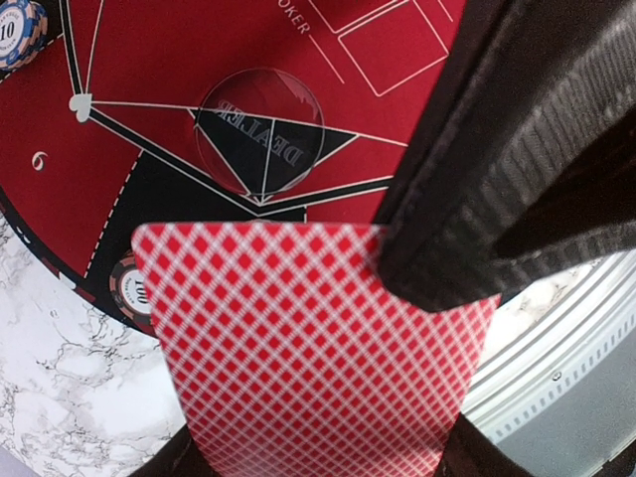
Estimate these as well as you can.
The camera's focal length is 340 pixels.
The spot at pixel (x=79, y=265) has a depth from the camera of 16.4 cm.
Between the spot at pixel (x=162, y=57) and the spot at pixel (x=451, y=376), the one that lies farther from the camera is the spot at pixel (x=162, y=57).
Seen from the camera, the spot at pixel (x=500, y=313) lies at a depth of 20.5 cm.
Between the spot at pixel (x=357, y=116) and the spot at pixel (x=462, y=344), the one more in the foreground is the spot at pixel (x=462, y=344).
